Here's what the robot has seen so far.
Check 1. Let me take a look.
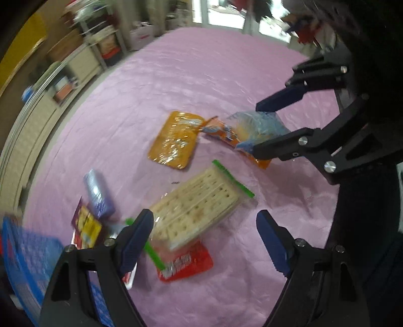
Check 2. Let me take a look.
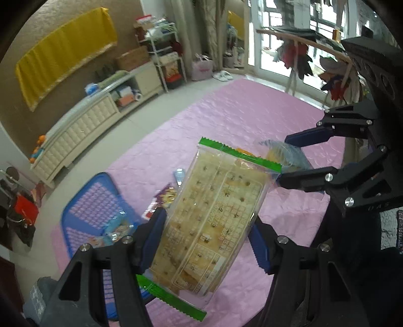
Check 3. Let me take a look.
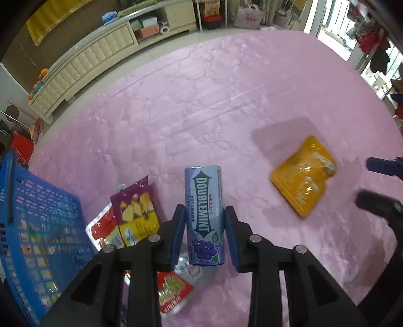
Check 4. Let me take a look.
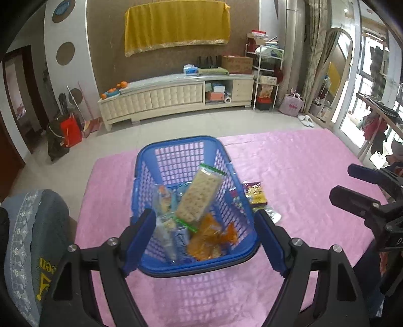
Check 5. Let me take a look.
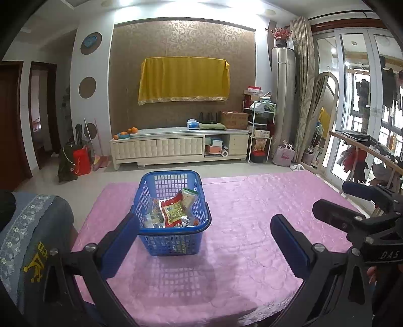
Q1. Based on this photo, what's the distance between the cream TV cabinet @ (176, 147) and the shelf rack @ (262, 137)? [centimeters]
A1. 105.3

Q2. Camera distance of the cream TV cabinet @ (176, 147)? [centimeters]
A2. 171.8

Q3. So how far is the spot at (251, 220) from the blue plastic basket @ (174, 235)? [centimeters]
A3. 28.0

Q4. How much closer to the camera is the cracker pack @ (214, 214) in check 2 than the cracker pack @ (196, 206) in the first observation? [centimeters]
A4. 5.9

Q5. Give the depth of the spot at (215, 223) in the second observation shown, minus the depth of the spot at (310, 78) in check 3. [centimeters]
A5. -9.8

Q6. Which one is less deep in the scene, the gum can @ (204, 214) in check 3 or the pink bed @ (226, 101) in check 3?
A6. gum can

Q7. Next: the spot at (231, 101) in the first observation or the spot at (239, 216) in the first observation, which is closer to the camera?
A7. spot at (239, 216) in the first observation

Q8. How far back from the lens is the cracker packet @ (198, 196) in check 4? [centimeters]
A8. 28.5

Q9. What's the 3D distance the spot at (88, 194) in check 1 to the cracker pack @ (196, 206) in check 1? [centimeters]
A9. 17.1

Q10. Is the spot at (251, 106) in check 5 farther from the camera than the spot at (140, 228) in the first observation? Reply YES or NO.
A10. YES

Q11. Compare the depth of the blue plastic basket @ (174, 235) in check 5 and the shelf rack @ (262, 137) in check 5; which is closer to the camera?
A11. blue plastic basket

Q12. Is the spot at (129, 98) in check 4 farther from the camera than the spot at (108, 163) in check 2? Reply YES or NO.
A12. YES

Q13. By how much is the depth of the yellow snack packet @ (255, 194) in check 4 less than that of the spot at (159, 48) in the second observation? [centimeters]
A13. 83.2

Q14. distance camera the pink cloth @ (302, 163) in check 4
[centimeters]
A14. 44.2

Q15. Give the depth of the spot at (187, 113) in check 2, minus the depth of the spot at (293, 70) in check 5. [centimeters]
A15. -98.5

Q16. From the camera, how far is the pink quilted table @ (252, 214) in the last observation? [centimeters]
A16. 48.5

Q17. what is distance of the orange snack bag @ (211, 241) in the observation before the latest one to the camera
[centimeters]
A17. 26.1

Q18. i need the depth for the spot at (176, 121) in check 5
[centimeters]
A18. 191.5

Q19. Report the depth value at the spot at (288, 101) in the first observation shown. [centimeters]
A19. 13.6

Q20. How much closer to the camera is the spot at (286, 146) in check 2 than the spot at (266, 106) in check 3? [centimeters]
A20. 3.8

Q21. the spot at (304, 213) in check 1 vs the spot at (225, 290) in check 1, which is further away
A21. spot at (304, 213) in check 1

